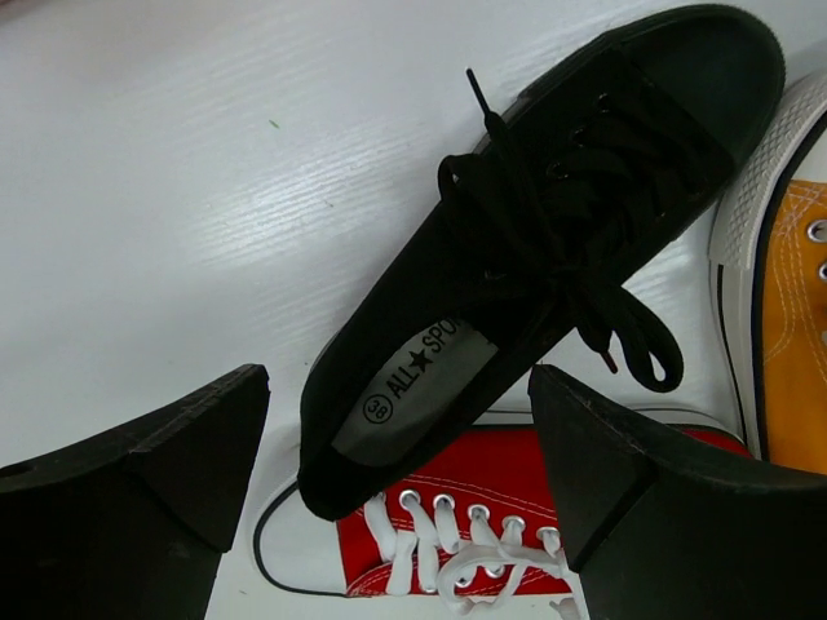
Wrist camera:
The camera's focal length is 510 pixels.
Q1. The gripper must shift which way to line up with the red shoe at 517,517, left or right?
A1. right

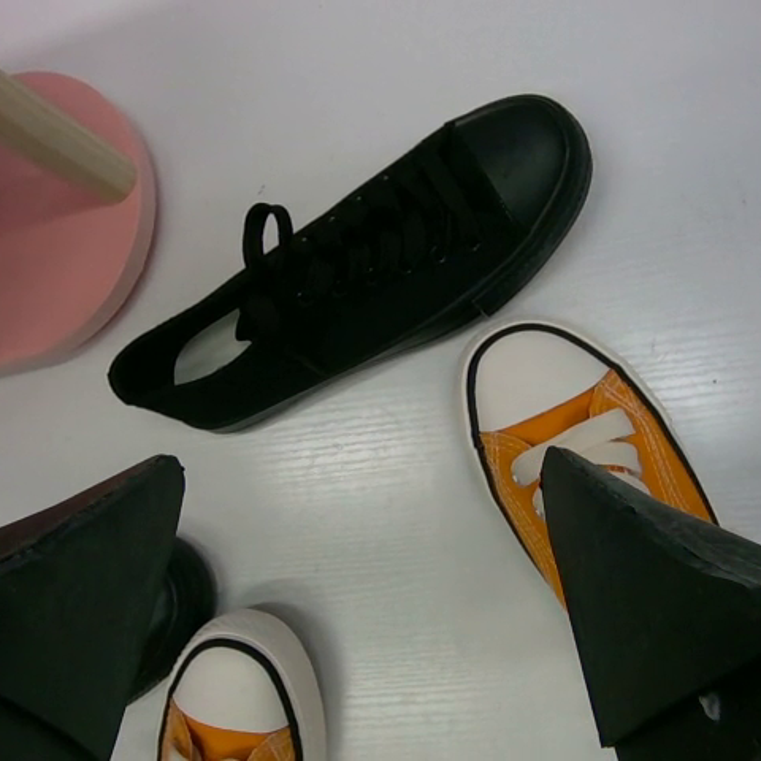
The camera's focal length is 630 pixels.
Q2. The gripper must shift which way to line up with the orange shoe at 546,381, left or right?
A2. right

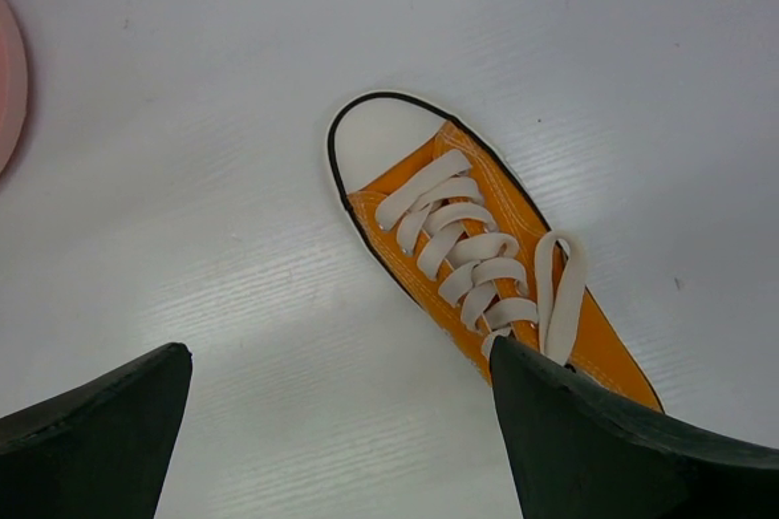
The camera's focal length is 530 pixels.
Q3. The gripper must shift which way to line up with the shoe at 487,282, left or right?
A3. right

